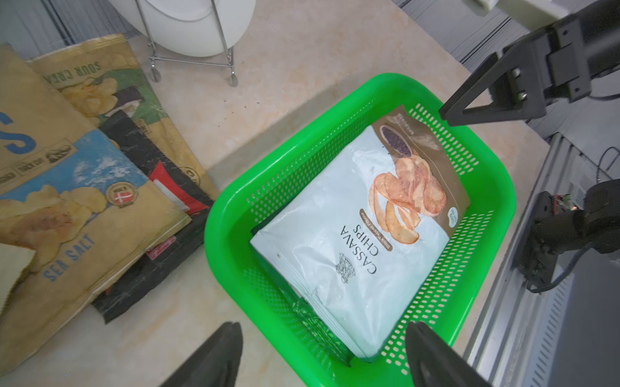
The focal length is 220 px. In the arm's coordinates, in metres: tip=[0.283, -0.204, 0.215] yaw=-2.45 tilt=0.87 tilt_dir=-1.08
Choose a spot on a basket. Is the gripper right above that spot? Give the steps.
Basket: at (276, 179)
Going straight down, the gripper lands at: (286, 310)
Error right in the image ≈ -0.018 m
Error up in the image ≈ 0.128 m
Image right, in the arm's axes = (cos(yaw), sin(yaw)) = (cos(-2.45), sin(-2.45)) = (-0.770, -0.638)
Image up, in the arm's axes = (-sin(yaw), cos(yaw)) = (0.638, -0.770)
Move = error right * image right + error up * image up = -0.018 * (-0.770, -0.638) + 0.128 * (0.638, -0.770) = (0.096, -0.087) m
New position = tip + move = (0.283, -0.204) + (0.096, -0.087) = (0.379, -0.291) m
Length of the move = sqrt(0.096^2 + (-0.087)^2) = 0.130 m
Lined up (within 0.02 m)? 0.130 >= 0.02, so no
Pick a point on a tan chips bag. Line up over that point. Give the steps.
Tan chips bag: at (85, 210)
Going straight down, the gripper lands at: (286, 310)
Error right in the image ≈ -0.218 m
Error up in the image ≈ 0.095 m
Image right, in the arm's axes = (cos(yaw), sin(yaw)) = (cos(-2.45), sin(-2.45)) = (-0.770, -0.638)
Image up, in the arm's axes = (-sin(yaw), cos(yaw)) = (0.638, -0.770)
Move = error right * image right + error up * image up = -0.218 * (-0.770, -0.638) + 0.095 * (0.638, -0.770) = (0.228, 0.066) m
New position = tip + move = (0.283, -0.204) + (0.228, 0.066) = (0.511, -0.138) m
Length of the move = sqrt(0.228^2 + 0.066^2) = 0.237 m
Already lined up (within 0.02 m)? 0.237 >= 0.02, so no
